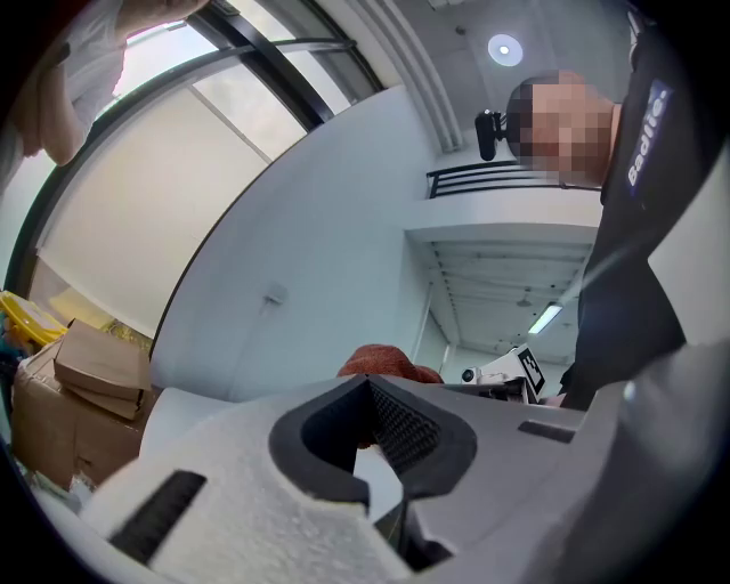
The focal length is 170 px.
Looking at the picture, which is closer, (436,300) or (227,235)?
(227,235)

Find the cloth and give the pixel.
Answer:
[386,361]

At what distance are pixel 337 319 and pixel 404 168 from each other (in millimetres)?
1691

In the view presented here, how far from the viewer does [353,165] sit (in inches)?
40.14

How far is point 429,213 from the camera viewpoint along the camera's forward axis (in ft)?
5.165

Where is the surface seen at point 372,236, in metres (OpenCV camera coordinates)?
(0.047, -0.401, 1.236)

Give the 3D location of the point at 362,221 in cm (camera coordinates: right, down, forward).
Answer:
(-2.7, -47.7, 113.8)

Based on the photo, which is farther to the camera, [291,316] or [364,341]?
[364,341]

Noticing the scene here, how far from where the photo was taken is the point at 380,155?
1.247m

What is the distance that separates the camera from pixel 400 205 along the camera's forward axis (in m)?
1.555

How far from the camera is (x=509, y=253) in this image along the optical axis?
158.8cm

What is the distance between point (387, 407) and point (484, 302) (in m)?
3.151

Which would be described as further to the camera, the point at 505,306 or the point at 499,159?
the point at 505,306

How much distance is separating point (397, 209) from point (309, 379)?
1.530 metres

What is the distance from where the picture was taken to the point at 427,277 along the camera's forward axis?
2.233m

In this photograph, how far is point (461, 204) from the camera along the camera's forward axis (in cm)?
142.1

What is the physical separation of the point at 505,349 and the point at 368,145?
5173 millimetres

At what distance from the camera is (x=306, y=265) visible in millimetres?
837
